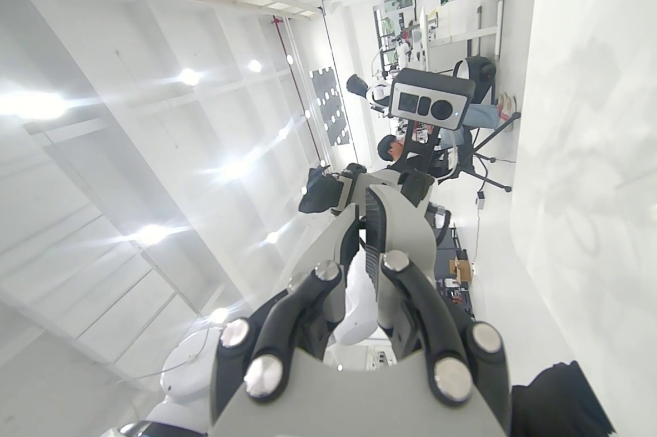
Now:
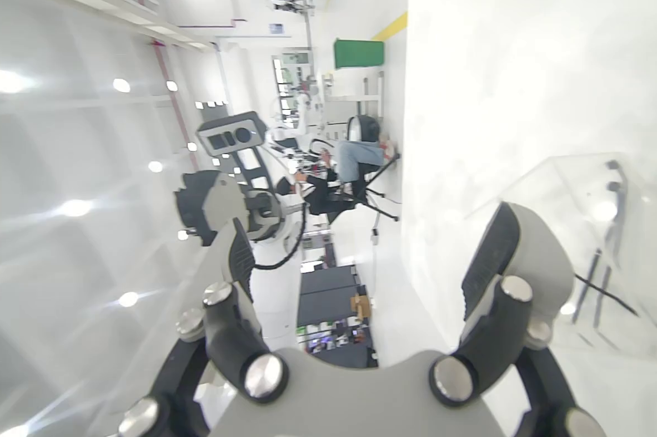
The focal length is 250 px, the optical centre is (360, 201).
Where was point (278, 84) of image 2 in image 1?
[380, 38]
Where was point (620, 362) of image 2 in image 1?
out of view
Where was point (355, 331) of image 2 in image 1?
[452, 293]
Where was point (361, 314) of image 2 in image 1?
[460, 278]
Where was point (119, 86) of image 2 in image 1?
[253, 67]
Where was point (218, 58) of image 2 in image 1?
[324, 22]
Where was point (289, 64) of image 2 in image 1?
[390, 11]
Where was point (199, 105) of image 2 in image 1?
[311, 74]
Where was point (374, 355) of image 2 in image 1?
[471, 319]
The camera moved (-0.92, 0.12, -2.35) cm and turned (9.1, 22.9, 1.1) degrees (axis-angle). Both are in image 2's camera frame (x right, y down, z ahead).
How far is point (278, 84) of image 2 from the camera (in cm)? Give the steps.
In image 1: (380, 38)
Lens distortion: small
Without the rotation = (380, 38) rotated by (-9.1, -22.9, -1.1) degrees = (277, 84)
Disparity in x = 277 - 278 = -1 px, too small to triangulate
Estimated depth: about 612.4 cm
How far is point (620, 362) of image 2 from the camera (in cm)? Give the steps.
In image 1: out of view, so can't triangulate
Estimated depth: about 13.5 cm
